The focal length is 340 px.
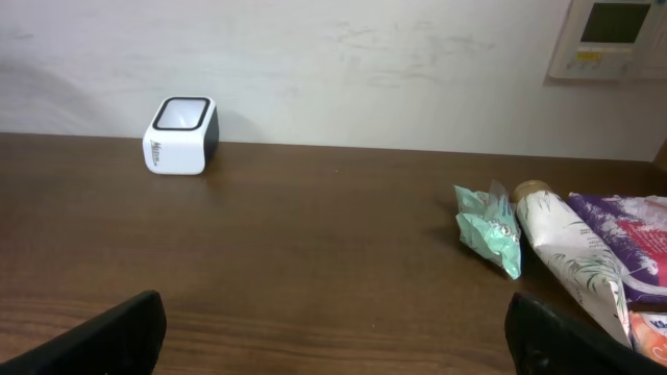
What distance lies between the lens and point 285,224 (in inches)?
16.37

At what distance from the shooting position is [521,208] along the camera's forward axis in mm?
411

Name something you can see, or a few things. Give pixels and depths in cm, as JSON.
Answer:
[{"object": "white patterned pouch", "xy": [568, 250], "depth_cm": 33.4}, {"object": "control panel", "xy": [615, 36], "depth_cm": 51.9}, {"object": "teal packet", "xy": [489, 228], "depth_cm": 34.8}, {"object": "white barcode scanner", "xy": [179, 133], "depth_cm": 49.5}]

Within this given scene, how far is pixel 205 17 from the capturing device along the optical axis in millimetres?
536

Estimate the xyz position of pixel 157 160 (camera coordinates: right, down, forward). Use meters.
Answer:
(-0.258, -0.038, 0.504)

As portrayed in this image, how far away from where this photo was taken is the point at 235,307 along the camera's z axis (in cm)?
30.4

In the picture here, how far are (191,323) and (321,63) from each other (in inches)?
17.12

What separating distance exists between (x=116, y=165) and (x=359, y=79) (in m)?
0.42

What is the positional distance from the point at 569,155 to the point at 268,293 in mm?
605

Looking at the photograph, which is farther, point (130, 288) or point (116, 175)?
point (116, 175)

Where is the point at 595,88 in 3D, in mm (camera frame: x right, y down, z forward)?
(443, -164, 559)

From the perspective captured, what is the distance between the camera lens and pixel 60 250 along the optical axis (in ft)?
1.19

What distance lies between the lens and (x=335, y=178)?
523mm

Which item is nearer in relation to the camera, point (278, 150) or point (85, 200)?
point (85, 200)

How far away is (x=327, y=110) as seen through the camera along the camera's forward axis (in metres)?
0.60

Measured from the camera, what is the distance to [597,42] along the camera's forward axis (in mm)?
523

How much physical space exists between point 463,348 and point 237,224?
0.28m

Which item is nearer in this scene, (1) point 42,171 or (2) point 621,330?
(2) point 621,330
